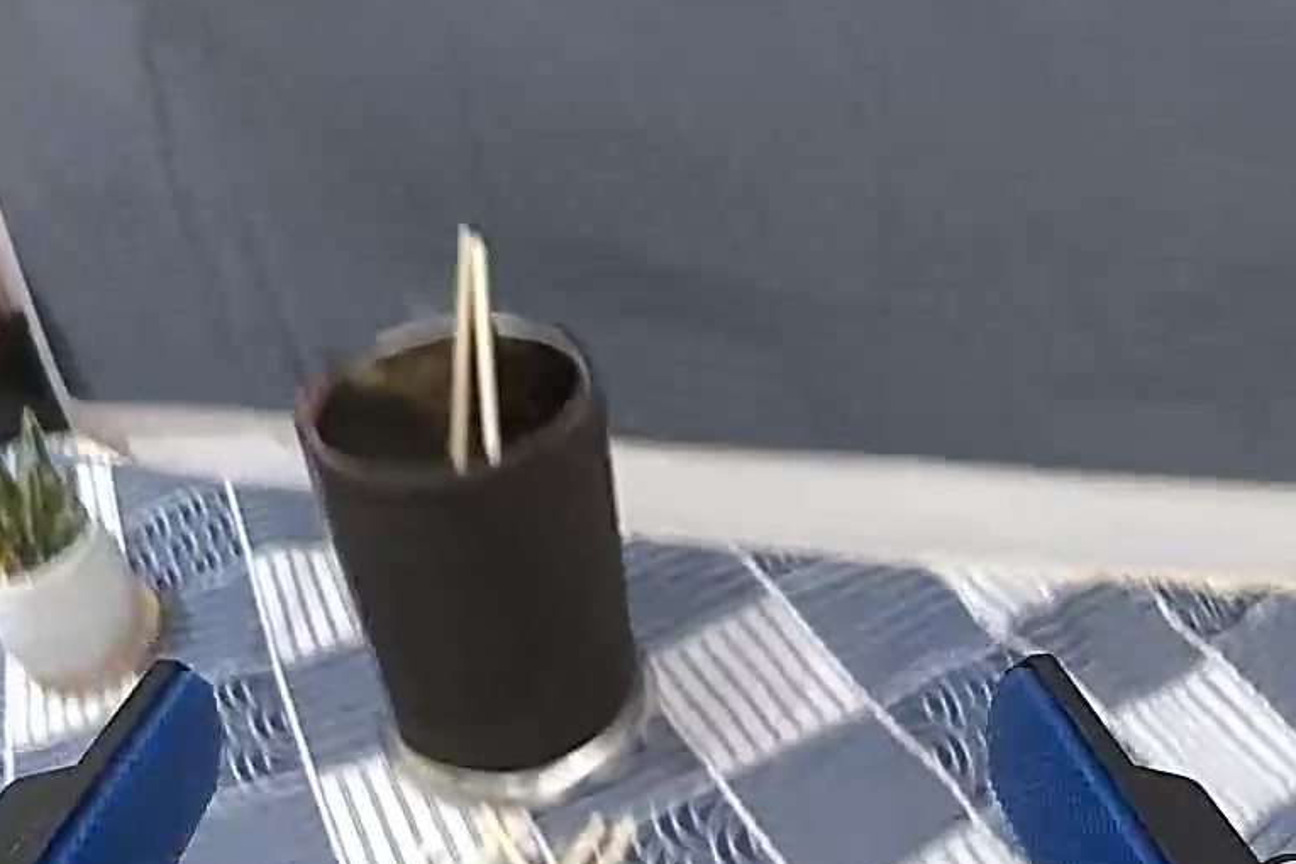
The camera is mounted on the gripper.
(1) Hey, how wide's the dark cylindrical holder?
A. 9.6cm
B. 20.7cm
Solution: A
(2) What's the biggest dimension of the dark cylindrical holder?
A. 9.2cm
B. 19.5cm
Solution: B
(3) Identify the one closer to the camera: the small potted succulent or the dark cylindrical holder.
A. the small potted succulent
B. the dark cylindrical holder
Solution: B
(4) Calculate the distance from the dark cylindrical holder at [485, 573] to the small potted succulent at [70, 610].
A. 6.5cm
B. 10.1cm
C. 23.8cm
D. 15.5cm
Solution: C
